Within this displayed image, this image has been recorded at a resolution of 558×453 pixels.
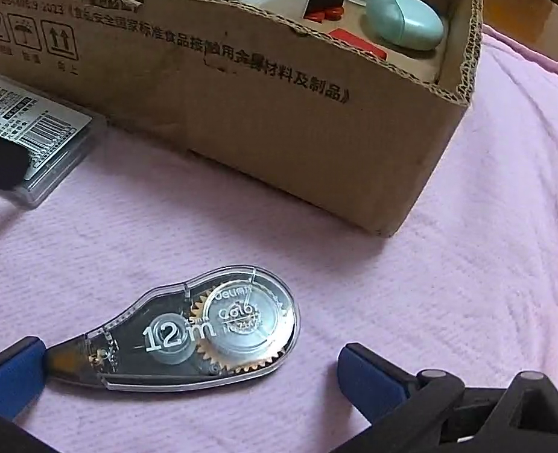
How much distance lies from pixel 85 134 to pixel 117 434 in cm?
13.1

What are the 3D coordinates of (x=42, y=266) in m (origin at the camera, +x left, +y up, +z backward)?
(0.090, -0.015, -0.156)

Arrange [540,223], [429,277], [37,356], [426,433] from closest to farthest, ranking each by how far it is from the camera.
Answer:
[426,433]
[37,356]
[429,277]
[540,223]

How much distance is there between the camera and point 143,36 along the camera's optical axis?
0.503ft

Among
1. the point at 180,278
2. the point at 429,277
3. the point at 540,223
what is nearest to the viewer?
the point at 180,278

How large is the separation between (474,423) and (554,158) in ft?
0.755

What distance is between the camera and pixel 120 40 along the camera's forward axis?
15.9 centimetres

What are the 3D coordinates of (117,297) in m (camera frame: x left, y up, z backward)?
(0.058, -0.026, -0.155)

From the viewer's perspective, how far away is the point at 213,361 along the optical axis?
137 mm

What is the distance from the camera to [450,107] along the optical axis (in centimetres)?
12.8

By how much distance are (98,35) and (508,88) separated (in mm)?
276

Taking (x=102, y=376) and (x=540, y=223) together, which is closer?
(x=102, y=376)

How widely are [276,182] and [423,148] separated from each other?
0.066 meters

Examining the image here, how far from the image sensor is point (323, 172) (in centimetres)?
17.0

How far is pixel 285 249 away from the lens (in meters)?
0.179

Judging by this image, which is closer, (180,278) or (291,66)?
(291,66)

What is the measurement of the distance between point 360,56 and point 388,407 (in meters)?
0.098

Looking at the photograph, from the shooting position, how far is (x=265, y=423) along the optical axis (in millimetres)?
139

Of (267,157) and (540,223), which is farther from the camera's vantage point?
(540,223)

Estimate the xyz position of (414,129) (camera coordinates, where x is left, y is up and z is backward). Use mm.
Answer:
(-45, 31, -139)

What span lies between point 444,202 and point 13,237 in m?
0.196

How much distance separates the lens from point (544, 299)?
0.187 metres

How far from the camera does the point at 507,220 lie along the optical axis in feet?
0.695
